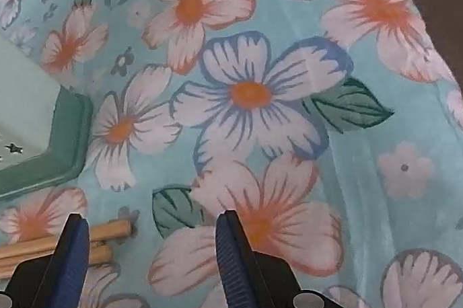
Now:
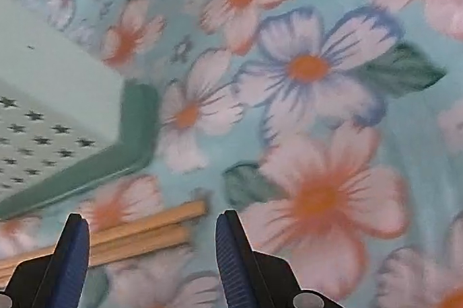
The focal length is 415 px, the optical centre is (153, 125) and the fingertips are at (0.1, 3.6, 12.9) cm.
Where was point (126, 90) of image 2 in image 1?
[62, 98]
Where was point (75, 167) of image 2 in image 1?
[1, 173]
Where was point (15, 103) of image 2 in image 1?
out of view
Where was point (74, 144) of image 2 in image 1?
[3, 149]
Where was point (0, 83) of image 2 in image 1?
out of view
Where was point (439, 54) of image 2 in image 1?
[389, 92]
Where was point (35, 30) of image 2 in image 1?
out of view
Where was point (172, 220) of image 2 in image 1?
[96, 237]
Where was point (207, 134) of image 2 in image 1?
[140, 152]
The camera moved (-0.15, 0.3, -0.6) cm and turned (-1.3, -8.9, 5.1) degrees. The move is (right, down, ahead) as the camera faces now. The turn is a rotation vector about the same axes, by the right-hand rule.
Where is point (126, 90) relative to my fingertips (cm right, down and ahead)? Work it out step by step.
Same point in image 1: (62, 98)
Lens distortion: small
With the camera's turn undone = (62, 98) rotated by (1.3, 8.9, -5.1) degrees = (125, 94)
Shift in y = 94 - 90 = 4 px, too small to triangulate
Depth by eye ≈ 23.6 cm
Right of the camera = (x - centre x) × depth / focal length = (126 - 153) × 23.6 / 415 = -1.5 cm
Down from the camera = (y - centre y) × depth / focal length = (90 - 125) × 23.6 / 415 = -2.0 cm
Offset = (right, down, depth) - fingertips = (-1.5, -2.0, 23.6) - (0.1, 3.6, 12.9) = (-1.6, -5.6, 10.7) cm
Would the fingertips close on that exact spot? no
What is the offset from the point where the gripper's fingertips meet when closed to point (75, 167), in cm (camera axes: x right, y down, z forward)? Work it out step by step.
Same point in image 1: (1, 173)
Lens distortion: small
With the camera's turn undone = (1, 173) rotated by (1.3, 8.9, -5.1) degrees = (75, 172)
Shift in y = 172 - 167 = 5 px, too small to triangulate
Depth by eye ≈ 23.9 cm
Right of the camera = (x - centre x) × depth / focal length = (75 - 153) × 23.9 / 415 = -4.5 cm
Down from the camera = (y - centre y) × depth / focal length = (167 - 125) × 23.9 / 415 = 2.4 cm
Offset = (right, down, depth) - fingertips = (-4.5, 2.4, 23.9) - (0.1, 3.6, 12.9) = (-4.6, -1.2, 11.0) cm
Would the fingertips close on that exact spot? no
